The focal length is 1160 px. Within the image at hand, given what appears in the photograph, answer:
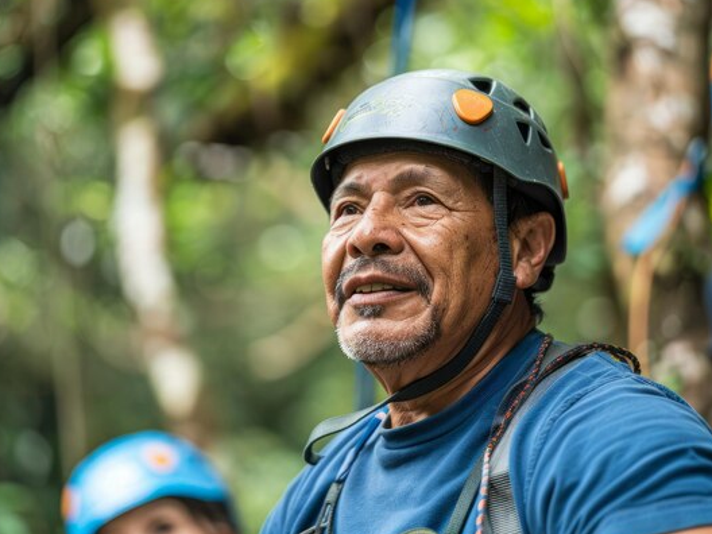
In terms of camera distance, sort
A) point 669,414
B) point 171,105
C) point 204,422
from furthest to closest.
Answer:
point 171,105 → point 204,422 → point 669,414

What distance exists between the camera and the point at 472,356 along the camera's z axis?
2655 mm

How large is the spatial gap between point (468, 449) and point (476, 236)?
1.72ft

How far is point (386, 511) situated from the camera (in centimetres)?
249

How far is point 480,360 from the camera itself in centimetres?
269

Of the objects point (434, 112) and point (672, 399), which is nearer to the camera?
point (672, 399)

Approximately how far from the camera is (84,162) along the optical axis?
801 cm

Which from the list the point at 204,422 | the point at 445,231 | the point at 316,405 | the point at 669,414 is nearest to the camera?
the point at 669,414

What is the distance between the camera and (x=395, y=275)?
263 centimetres

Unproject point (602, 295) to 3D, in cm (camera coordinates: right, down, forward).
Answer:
(127, 15, 598)

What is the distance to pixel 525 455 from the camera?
2185 mm

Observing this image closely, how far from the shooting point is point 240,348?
41.5ft

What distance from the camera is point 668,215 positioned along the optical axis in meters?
4.05

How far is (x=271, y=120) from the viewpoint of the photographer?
7455mm

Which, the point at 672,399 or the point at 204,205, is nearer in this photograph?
the point at 672,399

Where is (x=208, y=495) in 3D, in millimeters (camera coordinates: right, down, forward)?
(-537, 831, 4212)

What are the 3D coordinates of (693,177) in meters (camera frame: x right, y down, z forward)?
(1.19, -0.32, 4.09)

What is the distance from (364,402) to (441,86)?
1.67m

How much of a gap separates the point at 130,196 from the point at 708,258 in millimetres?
3047

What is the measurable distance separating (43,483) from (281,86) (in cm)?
361

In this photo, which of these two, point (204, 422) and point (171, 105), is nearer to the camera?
point (204, 422)

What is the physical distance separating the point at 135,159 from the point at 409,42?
6.60ft

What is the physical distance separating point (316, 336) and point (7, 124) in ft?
16.6
